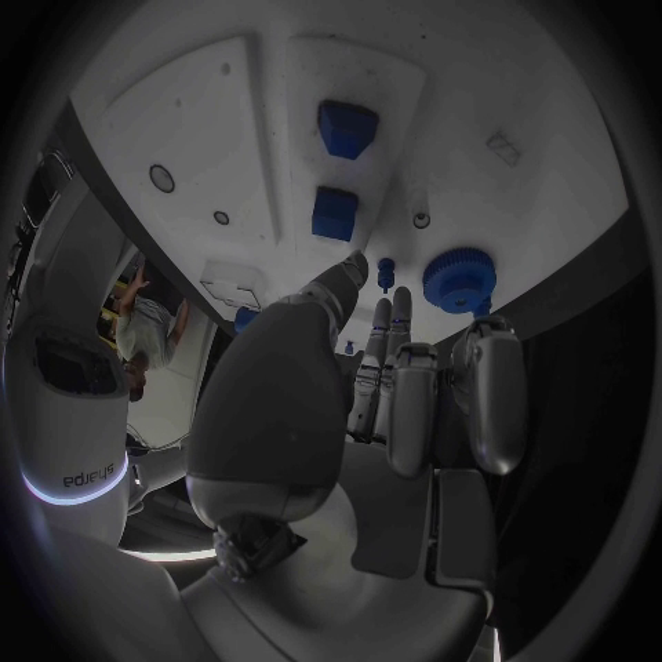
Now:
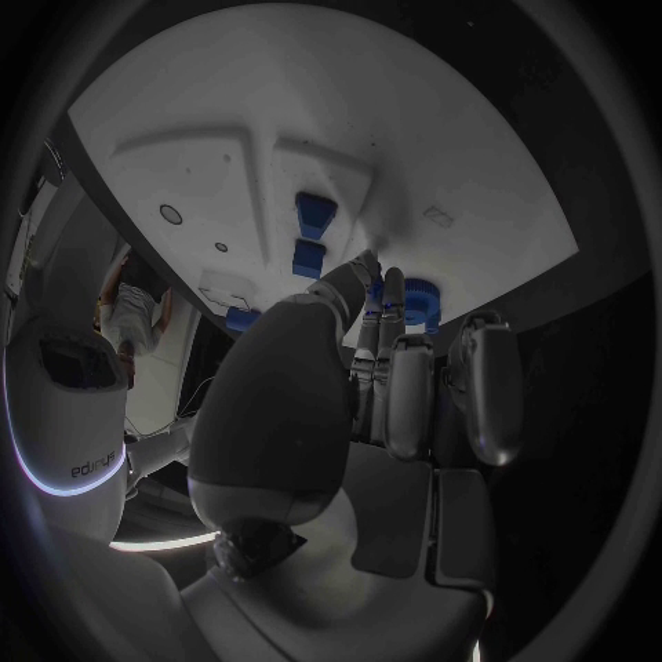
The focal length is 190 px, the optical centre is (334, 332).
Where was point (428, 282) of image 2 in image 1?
[482, 251]
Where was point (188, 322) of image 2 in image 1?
[204, 334]
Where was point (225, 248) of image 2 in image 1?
[226, 220]
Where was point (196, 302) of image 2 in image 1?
[204, 306]
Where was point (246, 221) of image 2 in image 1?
[250, 167]
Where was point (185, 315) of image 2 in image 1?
[201, 327]
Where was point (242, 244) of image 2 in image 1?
[246, 210]
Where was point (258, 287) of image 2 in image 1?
[269, 279]
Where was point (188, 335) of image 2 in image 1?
[204, 349]
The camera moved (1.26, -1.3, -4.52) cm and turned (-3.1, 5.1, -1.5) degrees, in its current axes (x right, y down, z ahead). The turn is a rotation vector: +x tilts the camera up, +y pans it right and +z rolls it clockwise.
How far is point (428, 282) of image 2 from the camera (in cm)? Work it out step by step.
Match in image 1: (482, 251)
Lens distortion: too large to triangulate
Depth ≈ 16.0 cm
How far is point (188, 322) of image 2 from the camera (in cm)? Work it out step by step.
Match in image 1: (204, 334)
Lens distortion: too large to triangulate
Depth ≈ 140.5 cm
